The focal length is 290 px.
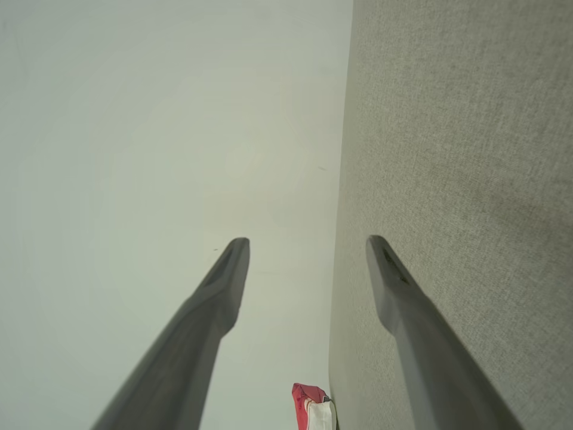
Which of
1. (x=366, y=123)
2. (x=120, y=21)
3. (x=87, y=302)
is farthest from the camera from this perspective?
(x=87, y=302)

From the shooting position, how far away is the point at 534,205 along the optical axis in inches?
4.43

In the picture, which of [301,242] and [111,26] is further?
[301,242]

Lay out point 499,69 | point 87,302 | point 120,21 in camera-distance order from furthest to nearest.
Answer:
point 87,302
point 120,21
point 499,69

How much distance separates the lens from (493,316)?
136mm

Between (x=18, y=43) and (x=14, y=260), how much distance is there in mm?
472

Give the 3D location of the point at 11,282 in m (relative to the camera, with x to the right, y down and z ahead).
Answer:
(-0.665, 0.165, 0.745)

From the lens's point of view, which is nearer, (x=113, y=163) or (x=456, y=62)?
(x=456, y=62)

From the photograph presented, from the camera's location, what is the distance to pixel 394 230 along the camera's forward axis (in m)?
0.235

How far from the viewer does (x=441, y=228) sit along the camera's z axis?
0.568 ft

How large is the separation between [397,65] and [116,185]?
0.599m

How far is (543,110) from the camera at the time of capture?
10.7cm

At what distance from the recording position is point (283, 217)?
2.215 feet

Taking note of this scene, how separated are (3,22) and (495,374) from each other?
0.779 meters

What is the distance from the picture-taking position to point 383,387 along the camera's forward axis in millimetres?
275

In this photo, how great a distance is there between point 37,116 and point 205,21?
0.351 metres

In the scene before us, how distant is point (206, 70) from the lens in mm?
541

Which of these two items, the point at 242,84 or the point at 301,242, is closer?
the point at 242,84

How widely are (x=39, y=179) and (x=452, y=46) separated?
29.58 inches

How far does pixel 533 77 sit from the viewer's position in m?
0.110

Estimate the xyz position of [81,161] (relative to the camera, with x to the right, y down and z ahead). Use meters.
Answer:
(-0.395, -0.102, 0.614)

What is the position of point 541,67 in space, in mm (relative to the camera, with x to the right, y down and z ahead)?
(101, -59, 107)

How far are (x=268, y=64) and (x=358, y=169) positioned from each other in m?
0.317
